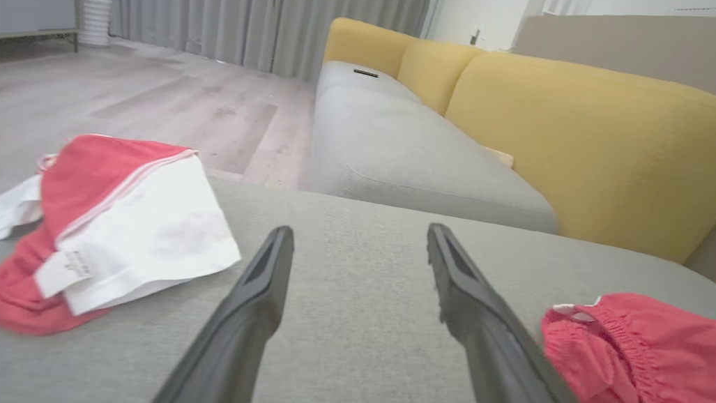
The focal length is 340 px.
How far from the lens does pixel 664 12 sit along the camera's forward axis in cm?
129.0

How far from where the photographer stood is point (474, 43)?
2.279 metres

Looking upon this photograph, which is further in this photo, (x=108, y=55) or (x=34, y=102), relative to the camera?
(x=108, y=55)

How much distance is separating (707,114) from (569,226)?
13.63 inches

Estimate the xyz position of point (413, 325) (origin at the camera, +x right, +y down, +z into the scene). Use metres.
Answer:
(0.047, 0.105, 0.286)

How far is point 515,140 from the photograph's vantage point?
112.2 cm

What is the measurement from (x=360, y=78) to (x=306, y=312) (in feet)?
5.738

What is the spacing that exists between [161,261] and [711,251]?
1.128 m

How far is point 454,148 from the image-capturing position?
38.16 inches

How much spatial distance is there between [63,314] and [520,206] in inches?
31.44

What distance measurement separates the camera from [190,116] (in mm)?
1784

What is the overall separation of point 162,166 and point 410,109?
1163mm

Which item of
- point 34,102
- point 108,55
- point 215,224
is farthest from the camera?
point 108,55

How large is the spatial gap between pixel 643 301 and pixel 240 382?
0.350 metres

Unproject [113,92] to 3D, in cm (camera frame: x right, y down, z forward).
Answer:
(-131.9, -59.0, 180.0)

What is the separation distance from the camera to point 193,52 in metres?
3.475

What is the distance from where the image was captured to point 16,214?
280mm

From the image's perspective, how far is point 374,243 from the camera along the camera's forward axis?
384mm

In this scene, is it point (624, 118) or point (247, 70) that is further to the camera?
point (247, 70)

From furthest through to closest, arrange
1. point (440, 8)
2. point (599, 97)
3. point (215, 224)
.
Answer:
1. point (440, 8)
2. point (599, 97)
3. point (215, 224)

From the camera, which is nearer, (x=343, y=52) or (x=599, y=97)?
(x=599, y=97)

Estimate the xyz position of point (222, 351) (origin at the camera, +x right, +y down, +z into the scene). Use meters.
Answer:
(-0.026, 0.028, 0.063)

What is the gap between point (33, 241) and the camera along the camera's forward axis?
0.254 meters
